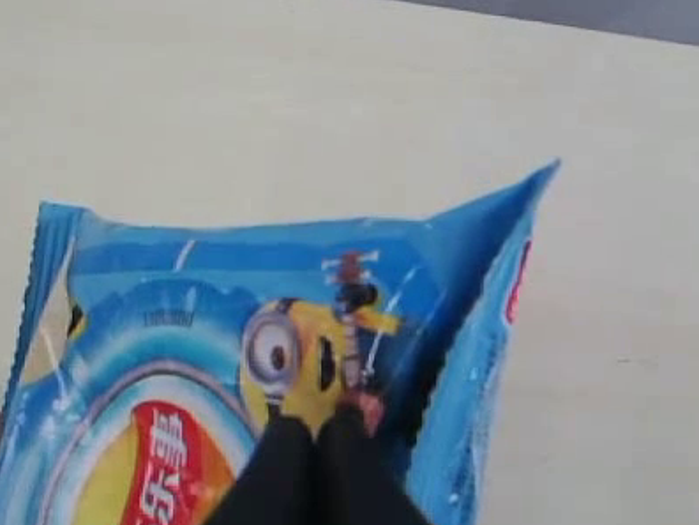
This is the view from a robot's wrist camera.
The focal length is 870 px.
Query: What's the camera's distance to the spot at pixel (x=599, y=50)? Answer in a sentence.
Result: The estimated depth of the spot at pixel (x=599, y=50) from the camera is 44.7 cm.
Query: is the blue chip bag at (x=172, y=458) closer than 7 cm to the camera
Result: no
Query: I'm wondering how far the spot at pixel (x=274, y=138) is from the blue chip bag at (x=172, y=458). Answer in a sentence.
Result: A string stretched from the blue chip bag at (x=172, y=458) to the spot at pixel (x=274, y=138) would measure 27.3 cm.
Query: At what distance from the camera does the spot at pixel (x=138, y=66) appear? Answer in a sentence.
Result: The spot at pixel (x=138, y=66) lies at roughly 40.5 cm from the camera.
